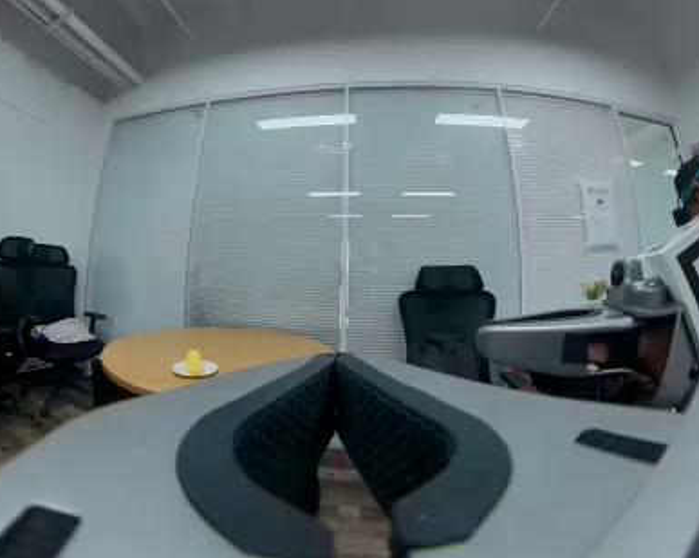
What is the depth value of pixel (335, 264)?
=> 163.0 centimetres.
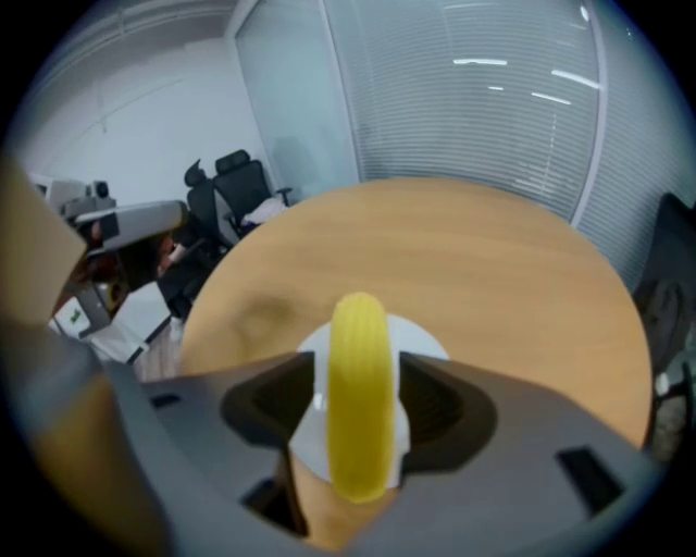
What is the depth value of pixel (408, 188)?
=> 51.3 centimetres.
